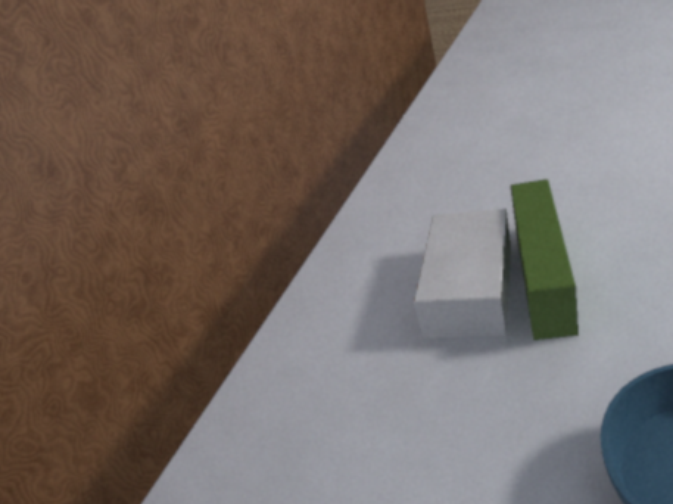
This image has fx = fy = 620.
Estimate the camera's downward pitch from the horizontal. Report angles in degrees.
34°
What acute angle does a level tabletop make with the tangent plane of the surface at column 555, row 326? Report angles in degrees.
90°
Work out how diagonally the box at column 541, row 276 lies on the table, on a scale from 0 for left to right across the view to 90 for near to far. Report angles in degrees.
82°
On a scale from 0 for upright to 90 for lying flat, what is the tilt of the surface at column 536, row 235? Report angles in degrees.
90°
